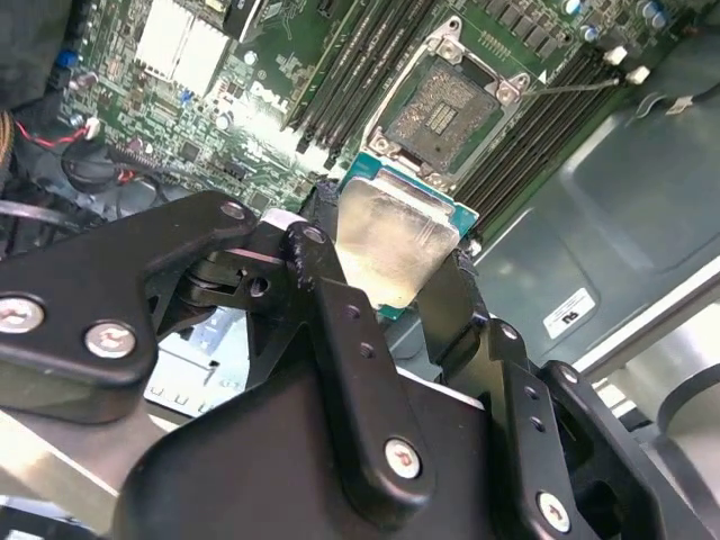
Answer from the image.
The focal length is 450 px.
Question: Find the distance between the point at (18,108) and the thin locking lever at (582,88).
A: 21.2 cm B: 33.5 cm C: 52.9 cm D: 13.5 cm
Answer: B

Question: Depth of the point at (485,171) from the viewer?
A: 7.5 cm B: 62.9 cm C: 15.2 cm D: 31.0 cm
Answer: D

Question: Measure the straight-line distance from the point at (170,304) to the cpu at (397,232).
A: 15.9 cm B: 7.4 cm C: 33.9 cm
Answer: B

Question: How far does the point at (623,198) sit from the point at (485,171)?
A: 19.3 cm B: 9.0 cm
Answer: B

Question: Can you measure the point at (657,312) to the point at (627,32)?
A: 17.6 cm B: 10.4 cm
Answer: A

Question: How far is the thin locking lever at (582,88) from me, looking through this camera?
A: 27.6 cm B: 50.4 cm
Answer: A

